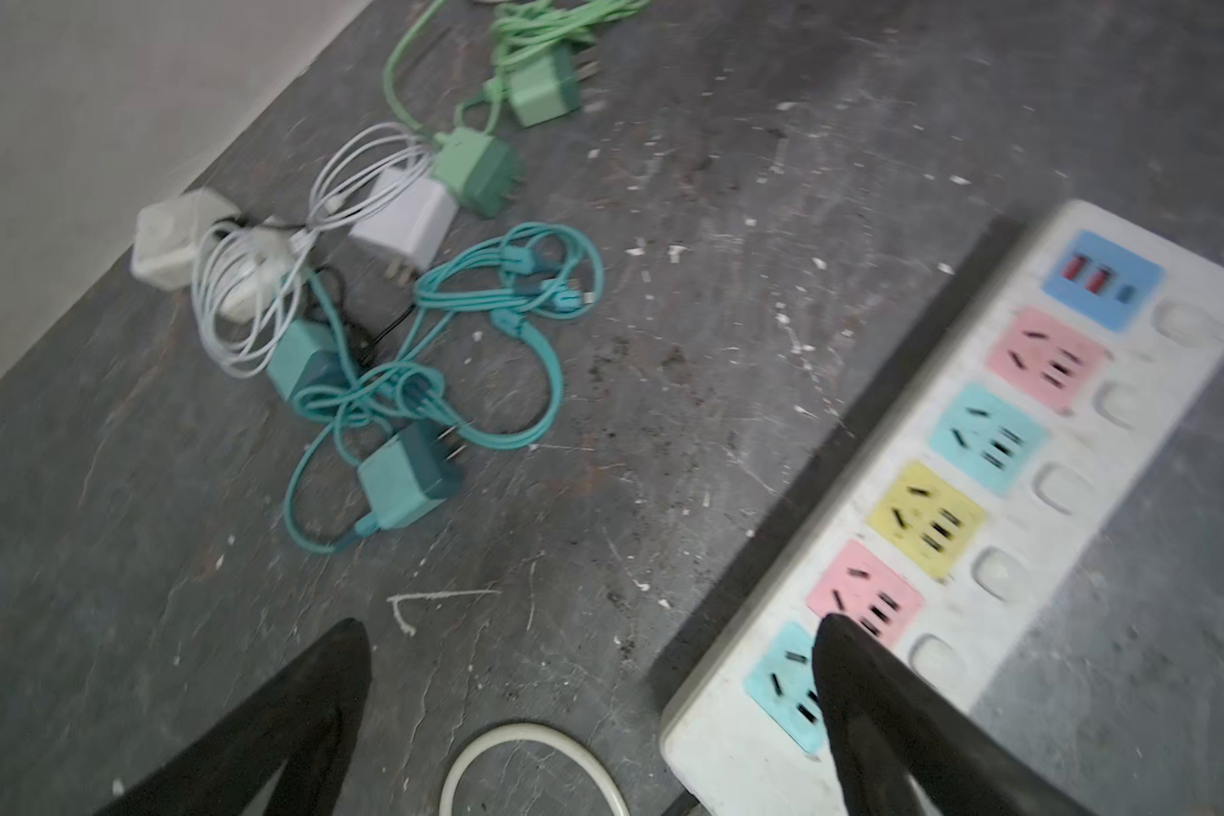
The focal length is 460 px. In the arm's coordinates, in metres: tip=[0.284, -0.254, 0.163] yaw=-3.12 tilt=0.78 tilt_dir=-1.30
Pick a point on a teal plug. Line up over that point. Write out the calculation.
Teal plug: pixel (409, 477)
Spot straight below the gripper: (658, 578)
Offset right in the picture ≈ -0.130 m
Offset up in the picture ≈ 0.049 m
Picture right, in the arm's axes = (cos(yaw), sin(yaw)) = (cos(-3.12), sin(-3.12)) = (-1.000, -0.022)
Picture up, in the arm's axes = (-sin(yaw), cos(yaw)) = (0.022, -1.000)
Move = offset right × picture right + offset up × picture up = -0.130 × (-1.000, -0.022) + 0.049 × (0.022, -1.000) = (0.131, -0.046) m
New position = tip + move = (0.284, -0.254) + (0.131, -0.046) = (0.415, -0.300) m
Distance to move = √(0.131² + (-0.046)²) = 0.139 m
Lined up already (within 0.02 m)? 0.139 ≥ 0.02, so no
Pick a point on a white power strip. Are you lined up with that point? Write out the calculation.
White power strip: pixel (948, 534)
Spot straight below the gripper: (658, 578)
Offset right in the picture ≈ 0.123 m
Offset up in the picture ≈ 0.019 m
Picture right, in the arm's axes = (cos(yaw), sin(yaw)) = (cos(-3.12), sin(-3.12)) = (-1.000, -0.022)
Picture up, in the arm's axes = (-sin(yaw), cos(yaw)) = (0.022, -1.000)
Move = offset right × picture right + offset up × picture up = 0.123 × (-1.000, -0.022) + 0.019 × (0.022, -1.000) = (-0.123, -0.022) m
New position = tip + move = (0.284, -0.254) + (-0.123, -0.022) = (0.161, -0.276) m
Distance to move = √((-0.123)² + (-0.022)²) = 0.125 m
Lined up (within 0.02 m)? 0.125 ≥ 0.02, so no
